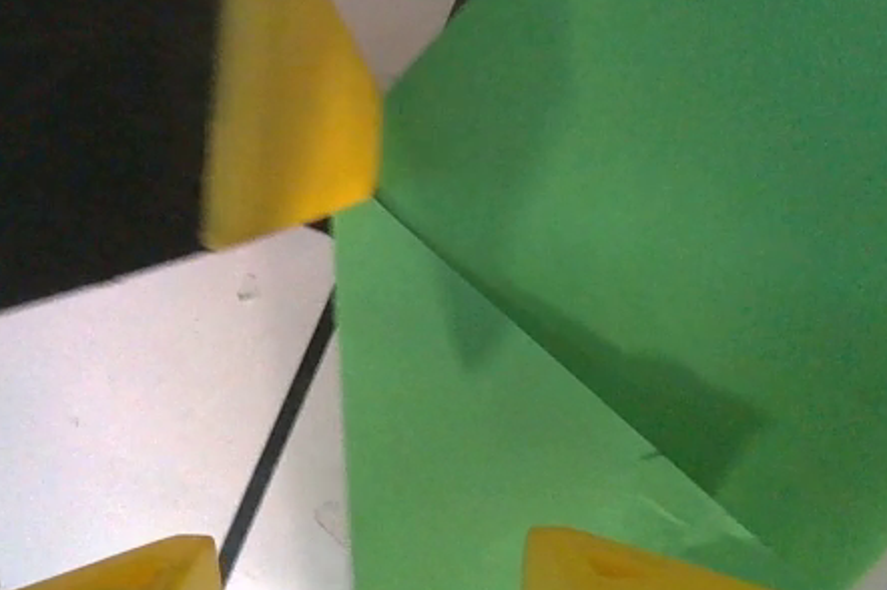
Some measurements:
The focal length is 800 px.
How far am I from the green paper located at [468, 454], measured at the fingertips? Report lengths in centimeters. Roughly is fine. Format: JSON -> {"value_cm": 5}
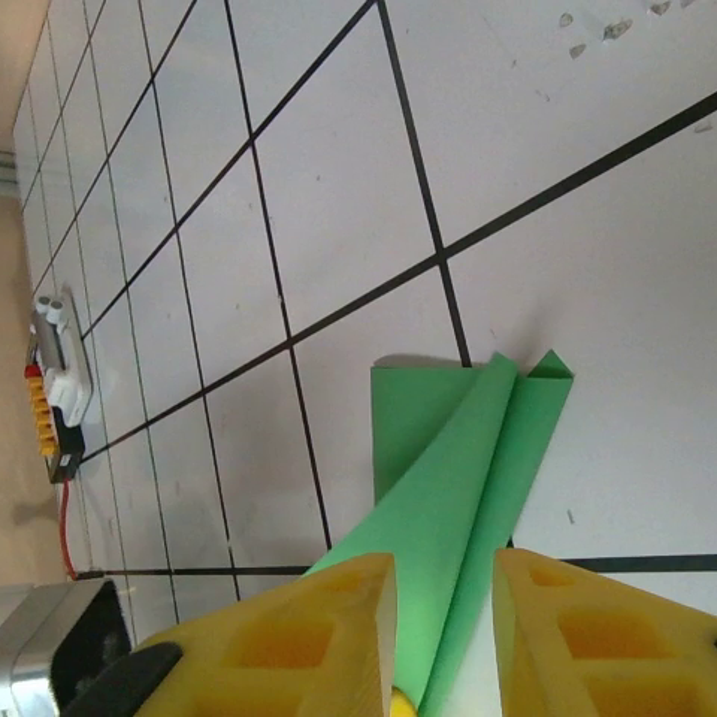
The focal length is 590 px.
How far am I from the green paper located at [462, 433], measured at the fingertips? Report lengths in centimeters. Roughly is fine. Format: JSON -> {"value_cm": 9}
